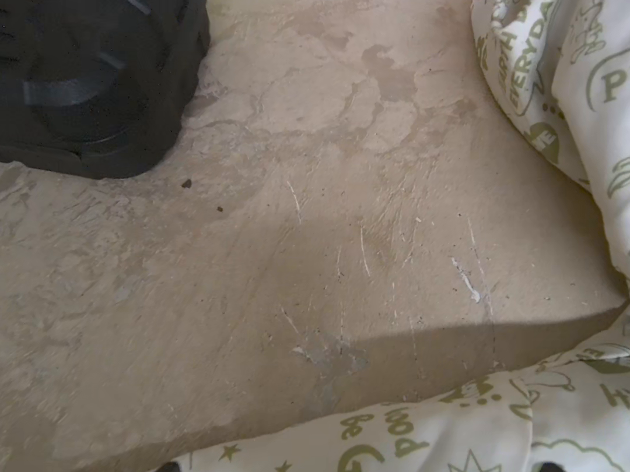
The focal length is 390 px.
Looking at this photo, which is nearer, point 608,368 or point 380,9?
point 608,368

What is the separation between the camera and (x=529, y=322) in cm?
19.1

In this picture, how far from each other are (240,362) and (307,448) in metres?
0.058

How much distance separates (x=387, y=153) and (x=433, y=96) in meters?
0.053

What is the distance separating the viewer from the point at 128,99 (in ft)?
0.652

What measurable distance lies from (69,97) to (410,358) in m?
0.189

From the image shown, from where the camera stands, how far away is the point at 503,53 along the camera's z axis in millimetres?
202

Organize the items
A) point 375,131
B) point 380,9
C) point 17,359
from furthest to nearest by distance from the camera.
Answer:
1. point 380,9
2. point 375,131
3. point 17,359

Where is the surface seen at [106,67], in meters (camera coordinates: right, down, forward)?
(-0.090, -0.069, 0.189)

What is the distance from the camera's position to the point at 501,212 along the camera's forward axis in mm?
218

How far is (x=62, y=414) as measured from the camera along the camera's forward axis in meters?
0.191

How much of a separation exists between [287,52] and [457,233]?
6.33 inches

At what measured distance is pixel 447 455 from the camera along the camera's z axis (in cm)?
13.2

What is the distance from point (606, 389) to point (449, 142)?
15.2 centimetres

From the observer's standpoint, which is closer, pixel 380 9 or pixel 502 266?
pixel 502 266

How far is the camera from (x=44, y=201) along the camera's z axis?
23.9 cm

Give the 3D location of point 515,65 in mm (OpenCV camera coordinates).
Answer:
(105, -82, 198)

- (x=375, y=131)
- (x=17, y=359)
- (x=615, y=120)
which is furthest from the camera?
(x=375, y=131)

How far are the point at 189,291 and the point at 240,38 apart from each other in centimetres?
16.8

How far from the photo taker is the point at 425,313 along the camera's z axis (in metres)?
0.197

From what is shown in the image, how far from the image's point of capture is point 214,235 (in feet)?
0.733

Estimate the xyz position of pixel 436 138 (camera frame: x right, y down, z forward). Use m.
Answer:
(0.076, -0.056, 0.241)

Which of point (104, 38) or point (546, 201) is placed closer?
point (104, 38)
